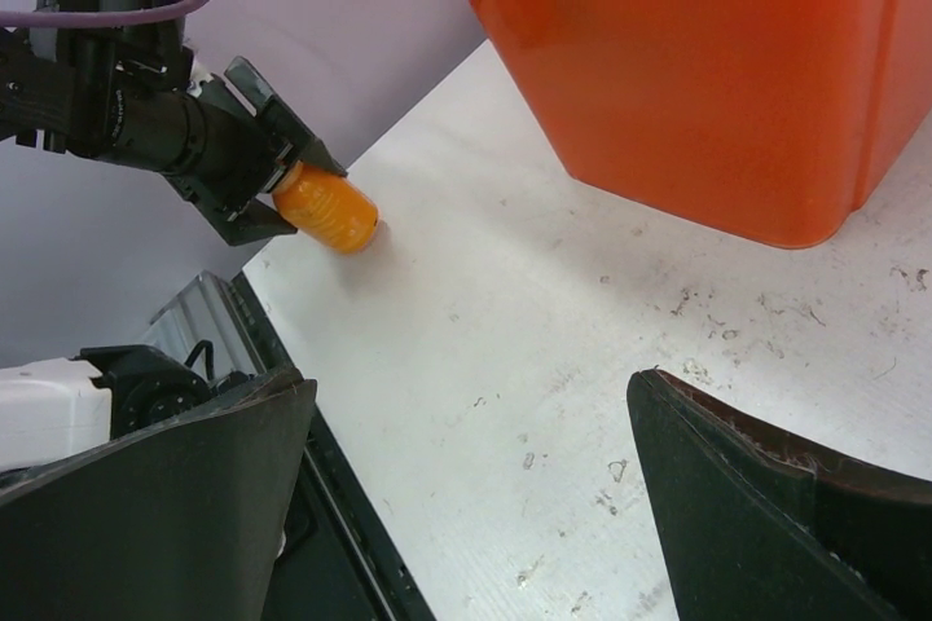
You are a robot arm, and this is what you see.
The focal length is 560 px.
Q1. Which is it in the photo: is the bottle to the left or to the right of the orange bin seen at (733, 110)?
A1. Left.

Q2. Quick one: is the bottle closer to the lens than the orange bin seen at (733, 110), or farther?
A2. Farther.

